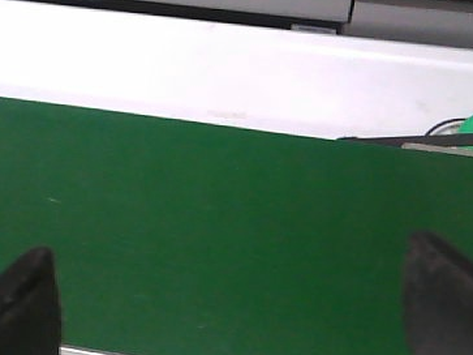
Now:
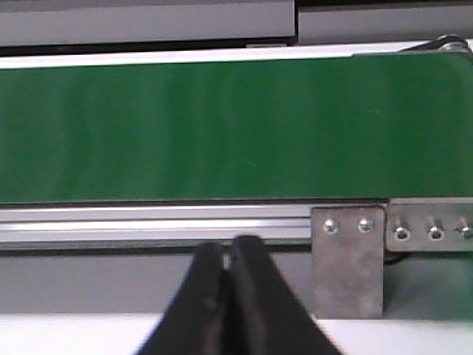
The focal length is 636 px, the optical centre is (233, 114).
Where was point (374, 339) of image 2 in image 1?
out of view
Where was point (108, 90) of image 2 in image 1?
[138, 155]
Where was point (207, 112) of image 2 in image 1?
[240, 214]
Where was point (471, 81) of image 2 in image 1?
out of view
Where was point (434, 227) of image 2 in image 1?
out of view
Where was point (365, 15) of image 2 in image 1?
[430, 18]
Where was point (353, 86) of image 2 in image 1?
[399, 199]
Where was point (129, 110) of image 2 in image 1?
[159, 194]
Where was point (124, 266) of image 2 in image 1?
hidden
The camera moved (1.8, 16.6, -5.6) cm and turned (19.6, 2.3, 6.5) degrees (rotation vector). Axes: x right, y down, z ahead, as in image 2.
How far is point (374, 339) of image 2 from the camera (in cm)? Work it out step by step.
Match in image 1: out of view, so can't triangulate
Estimated depth ≈ 29.8 cm
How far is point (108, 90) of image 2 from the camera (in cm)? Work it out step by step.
Match in image 1: (138, 155)
Lens distortion: small
Corrected for the turn = (138, 155) rotated by (-19.6, -2.3, -6.5) degrees = (121, 402)
Disparity in y = 402 − 90 = 312 px
Pixels from centre = 402 − 114 = 288 px
Depth = (focal length × move down − pixels from centre × move ahead) ÷ disparity = (636 × 16.6 − 288 × (-5.6)) ÷ 312 = (10557.6 − (-1612.8)) ÷ 312 = 12170.4 ÷ 312 = 39.0 cm
